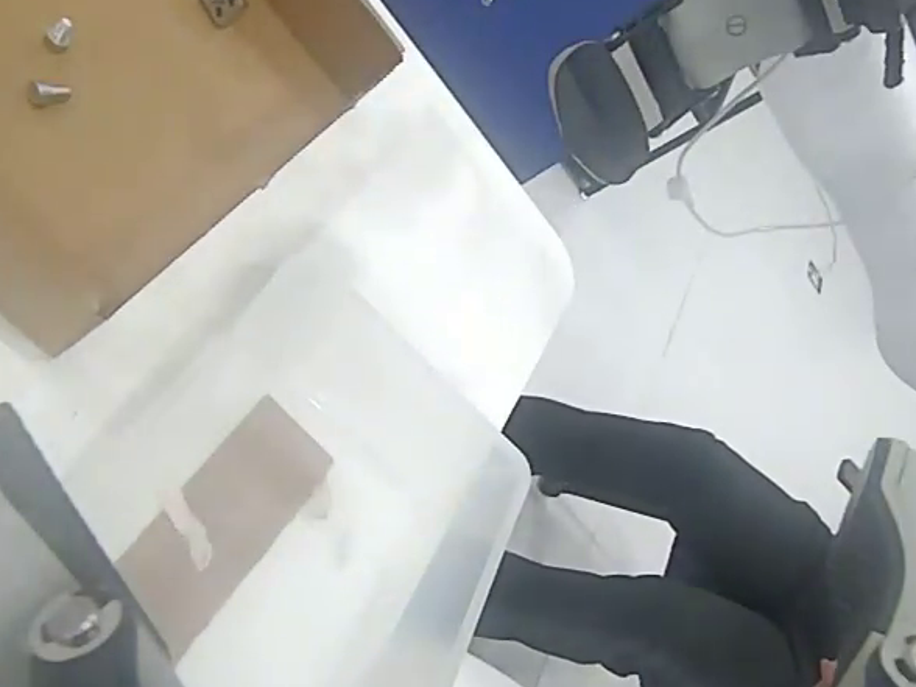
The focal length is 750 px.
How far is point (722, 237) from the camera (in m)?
2.724
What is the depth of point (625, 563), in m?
1.825
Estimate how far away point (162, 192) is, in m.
0.446
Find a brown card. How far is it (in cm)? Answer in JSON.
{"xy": [268, 466], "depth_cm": 46.0}
